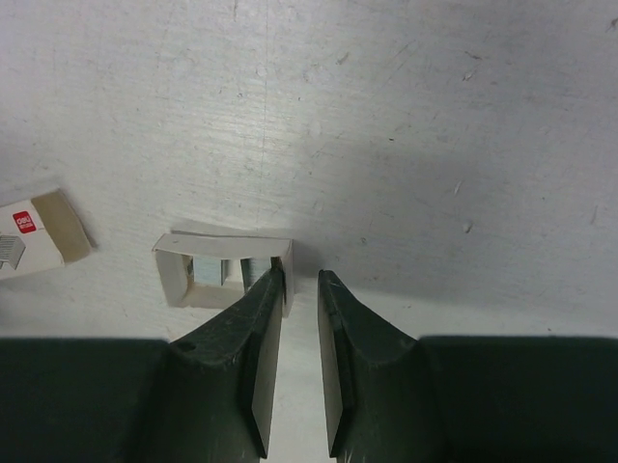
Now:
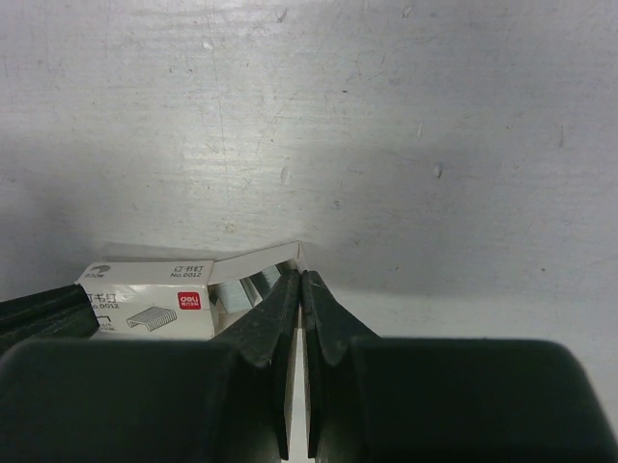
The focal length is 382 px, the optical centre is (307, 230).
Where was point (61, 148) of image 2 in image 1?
[98, 145]
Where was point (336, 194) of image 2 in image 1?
[364, 232]
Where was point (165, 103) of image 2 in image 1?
[210, 121]
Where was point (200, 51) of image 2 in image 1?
[253, 78]
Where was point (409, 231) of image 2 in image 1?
[429, 275]
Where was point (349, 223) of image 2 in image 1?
[371, 259]
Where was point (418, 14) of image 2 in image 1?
[479, 80]
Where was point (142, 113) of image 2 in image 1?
[185, 126]
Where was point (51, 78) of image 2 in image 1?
[98, 79]
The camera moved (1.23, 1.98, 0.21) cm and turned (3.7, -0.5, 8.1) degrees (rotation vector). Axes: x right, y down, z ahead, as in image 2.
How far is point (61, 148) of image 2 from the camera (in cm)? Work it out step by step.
Match in image 1: (98, 145)
Lens distortion: small
Corrected for the turn = (98, 145) rotated by (-3.7, 0.5, -8.1) degrees = (96, 200)
Parallax in y = 200 - 148 = 52 px
Pixels from centre = 200 - 230 = -30 px
Depth = (focal length * move down - pixels from centre * move ahead) / parallax = (382 * 1.98 - (-30) * 0.21) / 52 = (756.36 - (-6.3)) / 52 = 762.66 / 52 = 14.7 cm
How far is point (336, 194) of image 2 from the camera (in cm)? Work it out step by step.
Match in image 1: (364, 232)
Lens distortion: small
Corrected for the turn = (364, 232) rotated by (-3.7, 0.5, -8.1) degrees = (369, 248)
Parallax in y = 248 - 194 = 54 px
Pixels from centre = 248 - 230 = 18 px
Depth = (focal length * move down - pixels from centre * move ahead) / parallax = (382 * 1.98 - 18 * 0.21) / 54 = (756.36 - 3.78) / 54 = 752.58 / 54 = 13.9 cm
